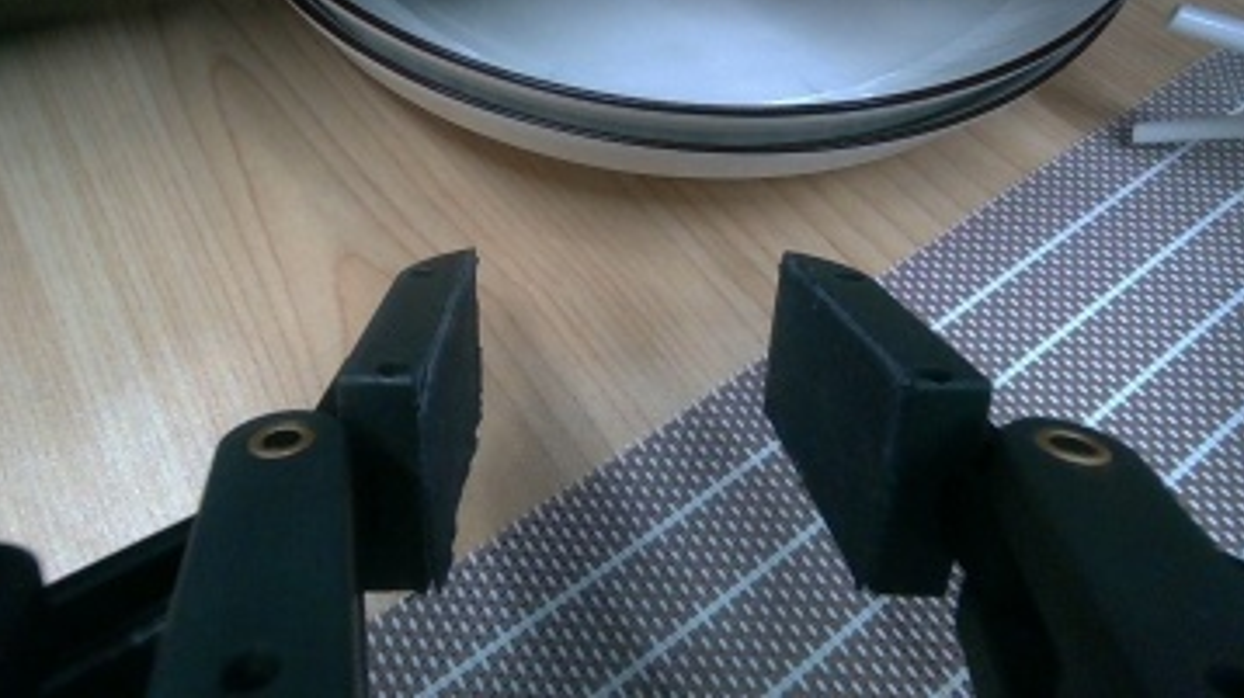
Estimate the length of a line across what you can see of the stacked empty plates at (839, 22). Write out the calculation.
True size: about 11.7 cm
Endpoints: (336, 42), (1114, 12)
Size in pixels = sqrt((1114 - 336)^2 + (42 - 12)^2) = 779 px
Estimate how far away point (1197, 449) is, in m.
0.118
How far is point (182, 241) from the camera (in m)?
0.136
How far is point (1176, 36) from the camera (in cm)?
16.7
